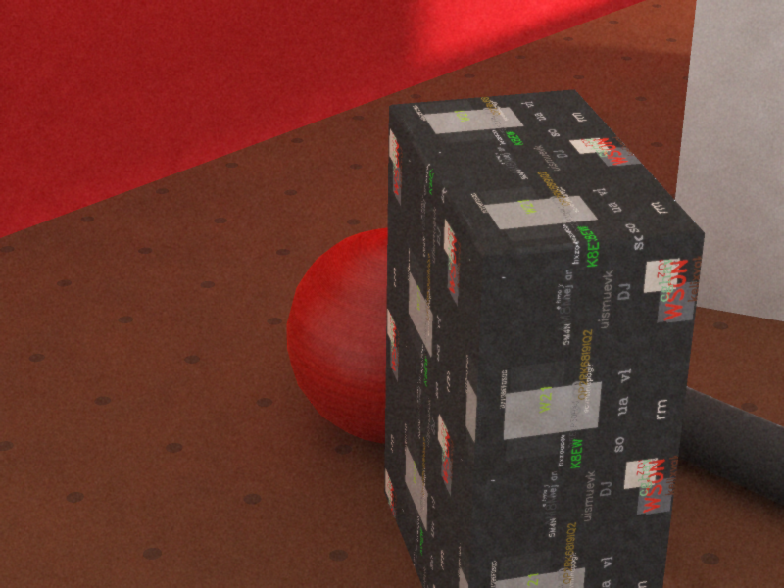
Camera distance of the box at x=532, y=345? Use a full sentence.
As far as I can tell, the box at x=532, y=345 is 43.0 centimeters from the camera.
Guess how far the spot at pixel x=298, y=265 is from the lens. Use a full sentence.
The distance between the lens and the spot at pixel x=298, y=265 is 71.8 centimeters.
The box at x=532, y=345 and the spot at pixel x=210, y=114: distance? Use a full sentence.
The 3D distance between the box at x=532, y=345 and the spot at pixel x=210, y=114 comes to 48.8 centimeters.
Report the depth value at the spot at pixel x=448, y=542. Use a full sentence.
The range from the camera to the spot at pixel x=448, y=542 is 48.3 centimeters.
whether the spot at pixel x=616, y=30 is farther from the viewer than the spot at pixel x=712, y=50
yep
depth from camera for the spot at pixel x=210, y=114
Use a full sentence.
The range from the camera to the spot at pixel x=210, y=114 is 88.5 centimeters.
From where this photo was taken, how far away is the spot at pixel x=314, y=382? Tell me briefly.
The depth of the spot at pixel x=314, y=382 is 57.0 centimeters.
